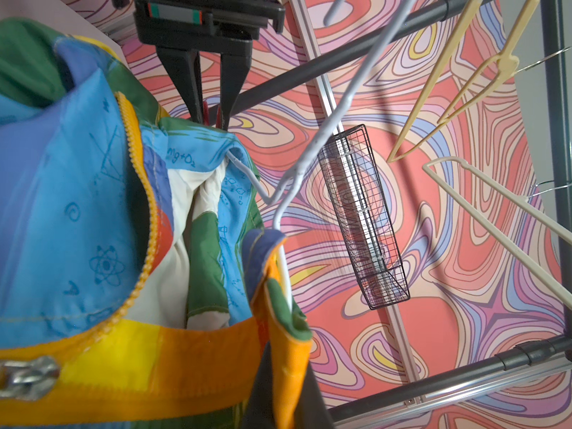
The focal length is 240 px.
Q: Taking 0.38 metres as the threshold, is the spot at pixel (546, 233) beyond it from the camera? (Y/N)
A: Y.
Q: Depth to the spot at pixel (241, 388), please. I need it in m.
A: 0.112 metres.
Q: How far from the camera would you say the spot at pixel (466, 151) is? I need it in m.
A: 0.674 metres.
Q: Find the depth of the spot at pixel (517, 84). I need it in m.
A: 0.644 metres.
